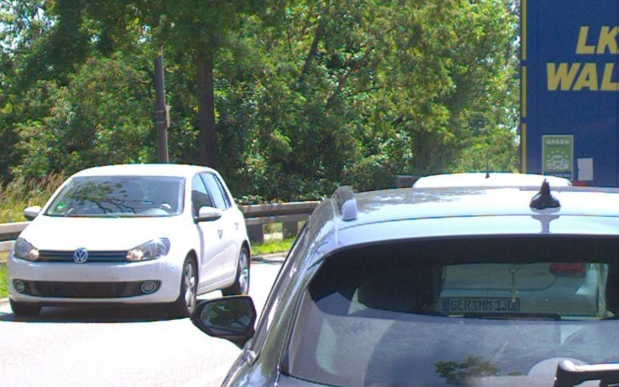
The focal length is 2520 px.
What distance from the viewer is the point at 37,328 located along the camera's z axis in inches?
883

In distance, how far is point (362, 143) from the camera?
5697 centimetres

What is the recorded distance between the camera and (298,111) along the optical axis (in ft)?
176

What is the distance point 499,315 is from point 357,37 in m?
50.6

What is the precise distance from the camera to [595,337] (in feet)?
17.8

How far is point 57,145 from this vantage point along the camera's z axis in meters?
54.9

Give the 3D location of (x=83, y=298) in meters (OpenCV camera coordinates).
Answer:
(-2.16, 1.00, 24.24)

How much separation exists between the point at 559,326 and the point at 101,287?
19155 millimetres

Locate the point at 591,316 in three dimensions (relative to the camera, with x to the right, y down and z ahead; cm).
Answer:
(57, 25, 514)

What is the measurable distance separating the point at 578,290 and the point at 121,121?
1877 inches

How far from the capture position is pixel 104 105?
2122 inches

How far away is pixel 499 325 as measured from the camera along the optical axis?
5.24 metres

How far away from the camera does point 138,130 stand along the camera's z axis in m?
59.4

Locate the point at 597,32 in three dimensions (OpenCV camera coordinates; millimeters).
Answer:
(3713, -2070, 32501)

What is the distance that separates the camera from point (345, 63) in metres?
56.1
